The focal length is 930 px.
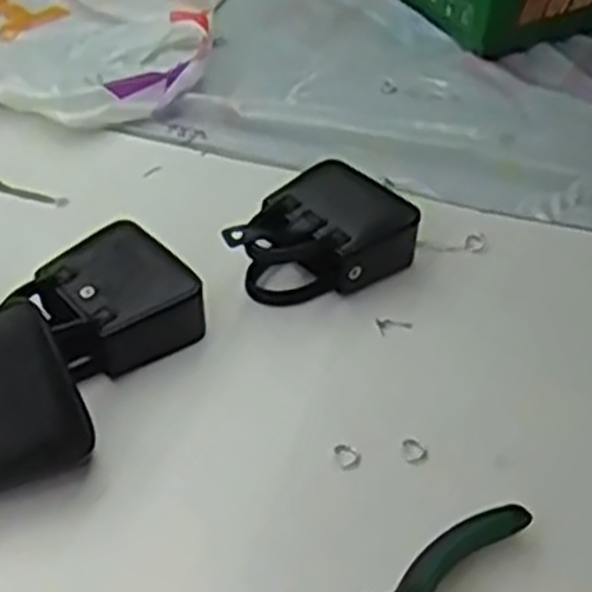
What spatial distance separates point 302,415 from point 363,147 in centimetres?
23.6

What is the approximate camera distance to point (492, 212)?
1.903 ft

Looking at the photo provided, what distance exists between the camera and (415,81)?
0.70 m

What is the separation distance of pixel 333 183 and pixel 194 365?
14.0 cm

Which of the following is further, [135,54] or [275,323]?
[135,54]

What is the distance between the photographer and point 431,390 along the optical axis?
46.6 cm

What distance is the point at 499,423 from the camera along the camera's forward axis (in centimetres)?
45.4

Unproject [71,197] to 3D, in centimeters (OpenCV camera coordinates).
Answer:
(-14.1, -6.2, 58.6)

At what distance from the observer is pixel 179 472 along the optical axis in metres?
0.42

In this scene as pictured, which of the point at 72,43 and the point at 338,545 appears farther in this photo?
the point at 72,43

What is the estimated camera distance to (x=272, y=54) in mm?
744

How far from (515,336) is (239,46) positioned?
0.39m

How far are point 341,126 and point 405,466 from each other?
0.29 m

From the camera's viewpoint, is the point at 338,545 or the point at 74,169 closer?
the point at 338,545

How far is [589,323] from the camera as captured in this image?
1.642 ft

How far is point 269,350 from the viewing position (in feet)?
1.59

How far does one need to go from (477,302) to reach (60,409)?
0.778 feet

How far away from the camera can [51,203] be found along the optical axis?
1.915ft

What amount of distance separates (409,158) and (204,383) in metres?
0.23

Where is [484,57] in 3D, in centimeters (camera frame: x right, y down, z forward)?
(14.5, -18.3, 73.0)

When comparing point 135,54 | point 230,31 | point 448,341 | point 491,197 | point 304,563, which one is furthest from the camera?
point 230,31

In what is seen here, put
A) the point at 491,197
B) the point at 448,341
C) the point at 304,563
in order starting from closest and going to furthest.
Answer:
1. the point at 304,563
2. the point at 448,341
3. the point at 491,197

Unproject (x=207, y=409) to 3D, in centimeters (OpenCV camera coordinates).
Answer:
(-4.3, 5.6, 45.1)
